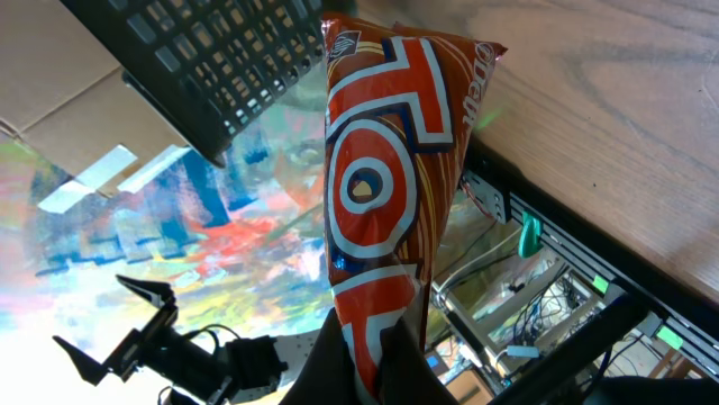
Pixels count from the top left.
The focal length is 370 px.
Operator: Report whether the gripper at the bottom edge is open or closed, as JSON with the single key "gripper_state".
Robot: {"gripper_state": "closed"}
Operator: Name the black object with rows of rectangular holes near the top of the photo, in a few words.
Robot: A black plastic basket or crate
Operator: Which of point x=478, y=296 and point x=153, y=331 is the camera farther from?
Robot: Point x=478, y=296.
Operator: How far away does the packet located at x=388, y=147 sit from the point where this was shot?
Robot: 7.6 centimetres.
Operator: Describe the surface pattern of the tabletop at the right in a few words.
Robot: Wood grain
